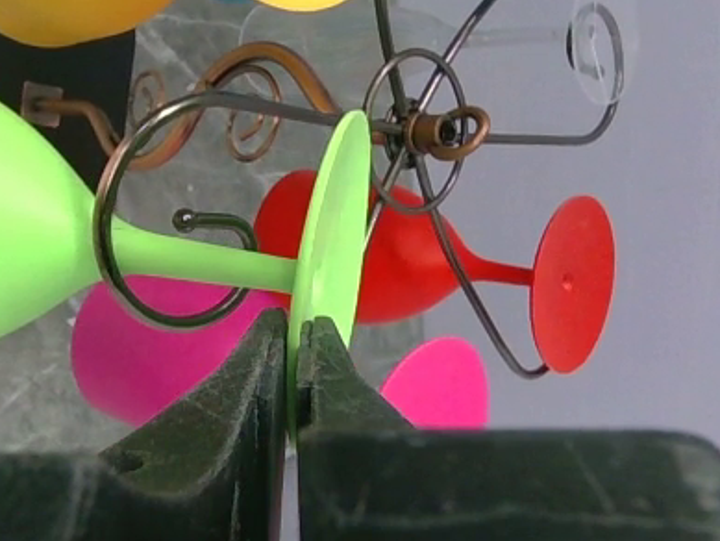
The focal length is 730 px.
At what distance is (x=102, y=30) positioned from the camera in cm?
26.4

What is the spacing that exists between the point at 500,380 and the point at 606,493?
0.740m

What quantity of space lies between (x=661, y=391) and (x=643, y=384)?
0.016 meters

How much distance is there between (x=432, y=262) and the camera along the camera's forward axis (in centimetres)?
34.1

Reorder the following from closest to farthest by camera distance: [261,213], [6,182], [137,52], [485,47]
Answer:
[6,182] → [261,213] → [137,52] → [485,47]

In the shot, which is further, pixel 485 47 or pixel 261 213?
pixel 485 47

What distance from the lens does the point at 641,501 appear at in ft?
0.113

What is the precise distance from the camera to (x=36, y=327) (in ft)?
1.610

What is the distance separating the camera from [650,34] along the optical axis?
55.5cm

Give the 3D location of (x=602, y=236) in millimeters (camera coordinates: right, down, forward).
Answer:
(108, -16, 329)

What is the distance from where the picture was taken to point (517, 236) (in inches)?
27.43

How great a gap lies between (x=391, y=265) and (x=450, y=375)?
4.01 inches

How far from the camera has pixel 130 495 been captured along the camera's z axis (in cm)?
3.4

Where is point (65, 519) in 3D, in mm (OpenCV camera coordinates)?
(-13, 11, 32)

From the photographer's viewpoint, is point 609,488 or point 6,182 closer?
point 609,488

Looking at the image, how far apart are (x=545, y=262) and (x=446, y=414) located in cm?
8.2

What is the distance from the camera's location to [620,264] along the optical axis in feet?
2.070
